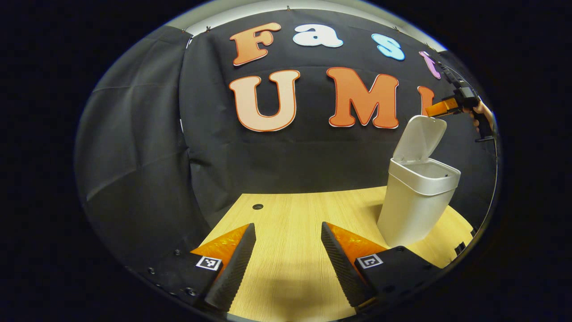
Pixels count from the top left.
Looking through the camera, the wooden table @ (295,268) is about 0.326 meters away.
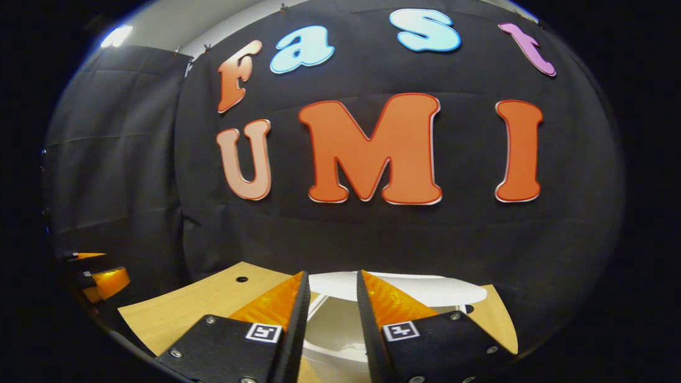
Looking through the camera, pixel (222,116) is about 0.596 meters away.
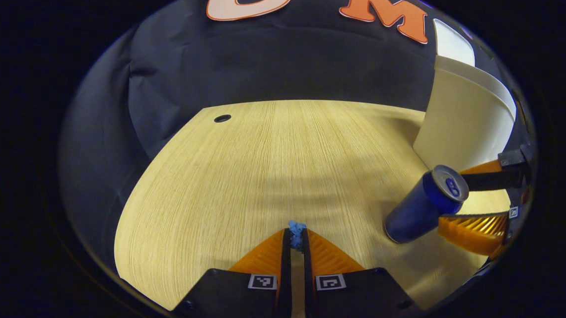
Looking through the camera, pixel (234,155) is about 0.296 meters away.
